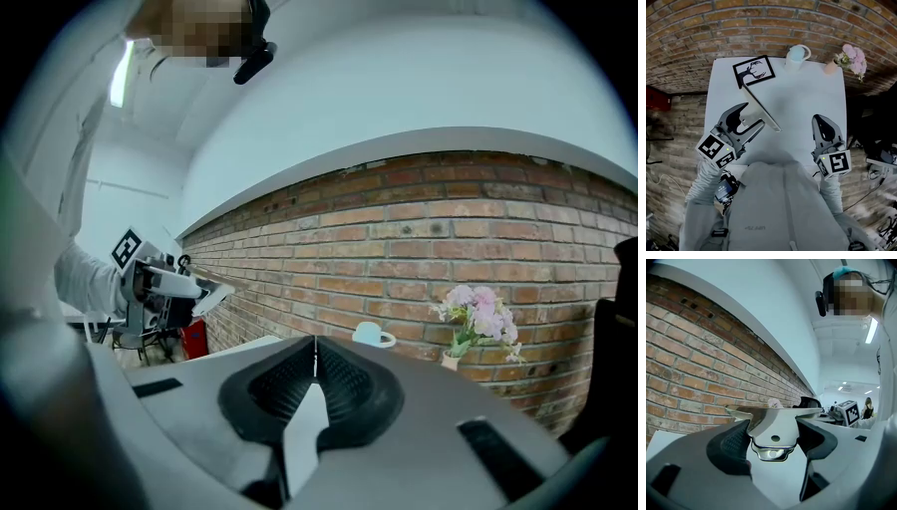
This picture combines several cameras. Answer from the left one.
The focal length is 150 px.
Let me know whether the mug at 371,337 is farther from the camera than 19 centimeters. Yes or no? Answer: Yes
Of point 381,138 and point 262,315, which one is farther from the camera? Reply in plain English. Answer: Point 262,315 is further away.
How far away does point 458,292 sit from the point where this was shot? Reply in plain English. Answer: The camera is 23.4 centimeters from point 458,292.
How far is point 280,223 located from the mug at 371,337? Reply in plain English. Answer: 58.1 centimeters
